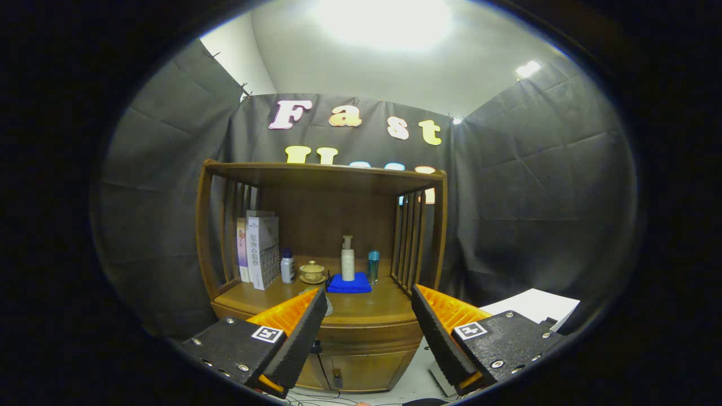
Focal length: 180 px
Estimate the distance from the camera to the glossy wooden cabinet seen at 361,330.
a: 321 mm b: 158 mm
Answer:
a
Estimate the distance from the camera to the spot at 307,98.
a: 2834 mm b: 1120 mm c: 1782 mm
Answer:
b
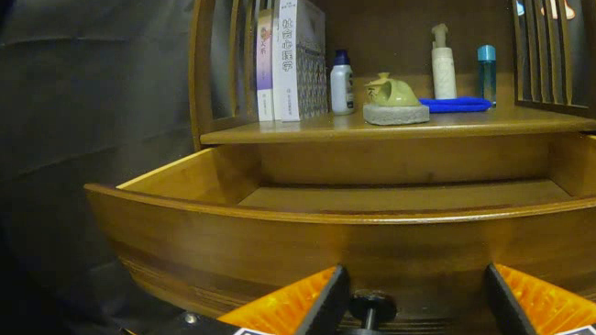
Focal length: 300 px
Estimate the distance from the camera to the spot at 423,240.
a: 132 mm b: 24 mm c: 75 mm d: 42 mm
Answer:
a
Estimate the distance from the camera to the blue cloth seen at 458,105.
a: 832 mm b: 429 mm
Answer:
b
